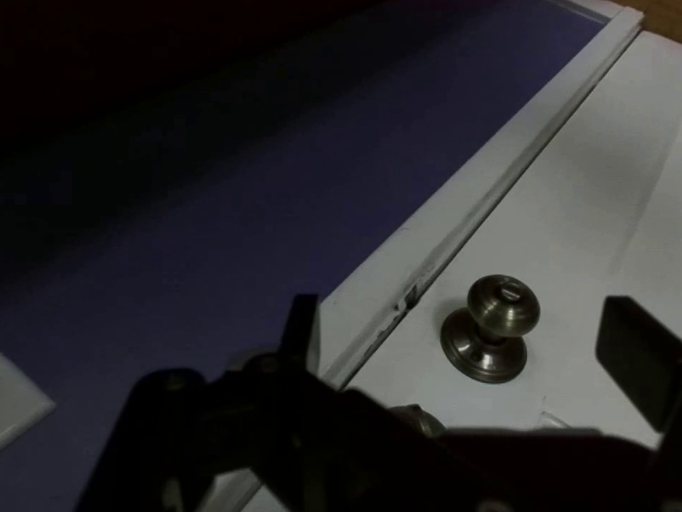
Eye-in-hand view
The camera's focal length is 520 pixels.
1. does the camera sit more than 0.4 m from the point at (189, 99)
Options: No | Yes
Yes
2. The point at (523, 417) and the point at (341, 215): which one is nearer to the camera?
Options: the point at (523, 417) | the point at (341, 215)
the point at (523, 417)
3. Please determine whether the point at (430, 346) is closer to the camera than the point at (395, 141).
Options: No | Yes
Yes
4. For this image, is the camera closer to the point at (448, 275) or not, when compared with the point at (524, 419)?
Options: Yes | No
No
5. What's the length of the vector from the point at (189, 99) to the point at (524, 419)?
Options: 0.468 m | 0.798 m
0.468 m
6. How far does the point at (430, 346) sit from the point at (523, 417)?
Options: 0.017 m | 0.049 m | 0.083 m | 0.029 m
0.083 m
7. Next, the distance between the point at (341, 215) and the point at (448, 275).
Options: 0.228 m | 0.114 m | 0.455 m
0.114 m
